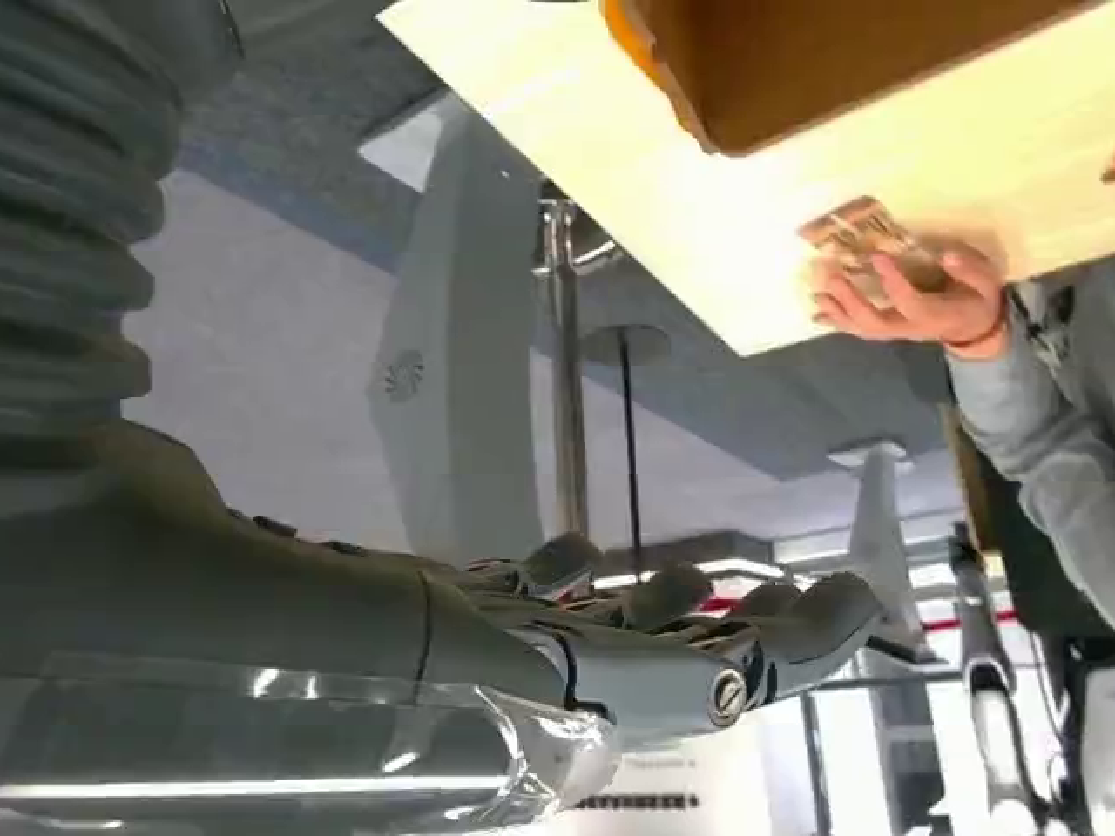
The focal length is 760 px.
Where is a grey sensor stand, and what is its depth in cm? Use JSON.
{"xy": [450, 394], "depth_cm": 116.5}
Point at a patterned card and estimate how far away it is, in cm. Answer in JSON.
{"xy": [852, 232], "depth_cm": 49.9}
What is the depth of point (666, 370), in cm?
260.1
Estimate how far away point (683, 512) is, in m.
4.685
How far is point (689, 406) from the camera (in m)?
2.943
